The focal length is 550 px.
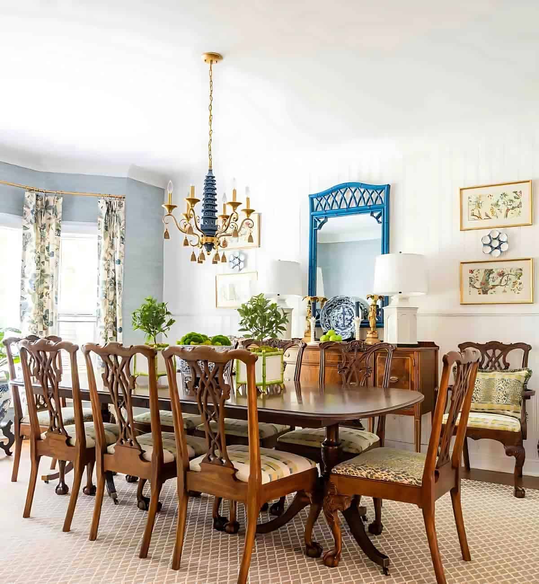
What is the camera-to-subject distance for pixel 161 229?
642 cm

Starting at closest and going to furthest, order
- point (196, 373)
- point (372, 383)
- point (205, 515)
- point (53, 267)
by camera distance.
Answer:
1. point (196, 373)
2. point (205, 515)
3. point (372, 383)
4. point (53, 267)

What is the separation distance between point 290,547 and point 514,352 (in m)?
2.67

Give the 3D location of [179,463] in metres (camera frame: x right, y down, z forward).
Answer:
(-0.42, 0.81, 2.59)

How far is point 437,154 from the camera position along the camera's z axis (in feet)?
16.2

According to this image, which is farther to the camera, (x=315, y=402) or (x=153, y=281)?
(x=153, y=281)

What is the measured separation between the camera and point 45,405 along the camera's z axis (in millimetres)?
3273

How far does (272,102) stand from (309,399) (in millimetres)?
2445

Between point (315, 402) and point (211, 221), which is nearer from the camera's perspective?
point (315, 402)

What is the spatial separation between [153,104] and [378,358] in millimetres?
2731

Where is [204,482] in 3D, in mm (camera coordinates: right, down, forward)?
(-298, 867, 2510)

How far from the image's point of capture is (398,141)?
5.09 meters

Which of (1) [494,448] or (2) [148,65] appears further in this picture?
(1) [494,448]

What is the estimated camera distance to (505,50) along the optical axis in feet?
11.1

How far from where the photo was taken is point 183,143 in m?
5.25

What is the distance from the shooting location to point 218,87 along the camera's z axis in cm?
396

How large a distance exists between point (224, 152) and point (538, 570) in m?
4.35

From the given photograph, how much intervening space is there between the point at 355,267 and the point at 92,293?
2.87 m

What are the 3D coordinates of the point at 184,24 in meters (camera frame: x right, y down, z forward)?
(-0.48, -1.51, 3.11)

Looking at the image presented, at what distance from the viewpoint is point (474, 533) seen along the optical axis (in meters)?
3.05

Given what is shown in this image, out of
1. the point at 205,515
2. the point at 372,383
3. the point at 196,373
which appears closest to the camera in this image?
the point at 196,373

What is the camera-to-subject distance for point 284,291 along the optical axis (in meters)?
5.19

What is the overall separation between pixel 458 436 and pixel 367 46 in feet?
7.63
